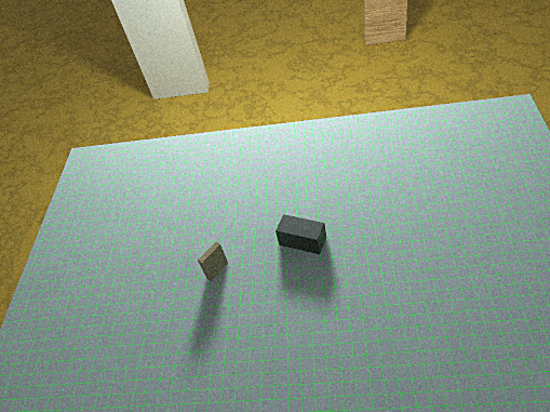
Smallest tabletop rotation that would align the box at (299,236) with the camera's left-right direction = 22°
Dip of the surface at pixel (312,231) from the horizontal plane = 1°
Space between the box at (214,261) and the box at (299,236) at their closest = 12 cm
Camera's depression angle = 49°
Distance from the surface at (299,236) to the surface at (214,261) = 19 cm
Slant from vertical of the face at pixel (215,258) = 1°
